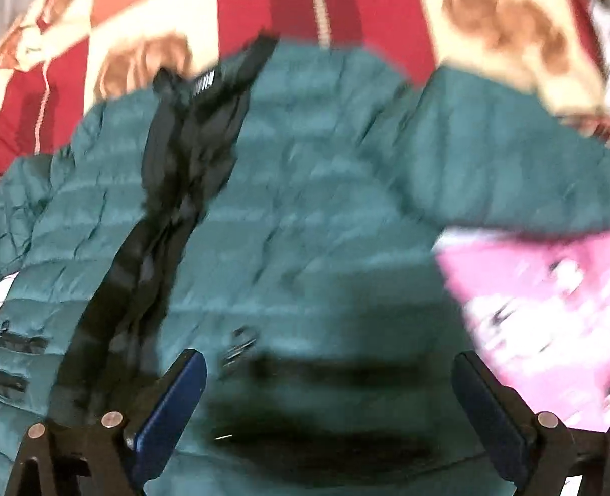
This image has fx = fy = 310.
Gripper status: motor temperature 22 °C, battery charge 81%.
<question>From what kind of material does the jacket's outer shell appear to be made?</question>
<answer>Quilted, padded synthetic fabric</answer>
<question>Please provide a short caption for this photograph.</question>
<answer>A teal quilted jacket with black trim lies spread out on patterned fabrics beneath a gripper.</answer>
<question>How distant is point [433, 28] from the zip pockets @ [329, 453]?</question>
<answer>16.2 inches.</answer>
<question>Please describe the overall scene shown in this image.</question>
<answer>A garment with horizontal quilting and a black front closure is laid out flat, with one sleeve extended to the right. Beneath it are a red and cream patterned fabric along the top and a pink printed fabric at the right. Two dark gripper fingers enter from the bottom corners of the view.</answer>
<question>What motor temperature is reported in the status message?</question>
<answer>22 °C</answer>
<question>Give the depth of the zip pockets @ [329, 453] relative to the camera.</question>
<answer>4.6 inches.</answer>
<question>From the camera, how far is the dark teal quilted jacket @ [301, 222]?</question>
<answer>9.6 inches.</answer>
